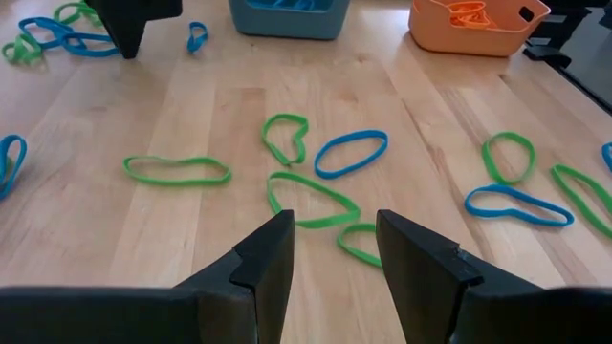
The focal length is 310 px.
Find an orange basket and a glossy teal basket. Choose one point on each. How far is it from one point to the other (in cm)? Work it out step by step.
Orange basket: at (483, 27), depth ≈ 36.5 cm
Glossy teal basket: at (262, 18), depth ≈ 36.5 cm
Difference in the image plane ≈ 26.3 cm
Depth difference = 36.5 - 36.5 = 0.0 cm
Distance = sqrt(difference in the image plane^2 + depth difference^2) = sqrt(26.3^2 + 0.0^2) = 26.3 cm
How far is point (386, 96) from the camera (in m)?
0.321
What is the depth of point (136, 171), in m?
0.229
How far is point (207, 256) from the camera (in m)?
0.189
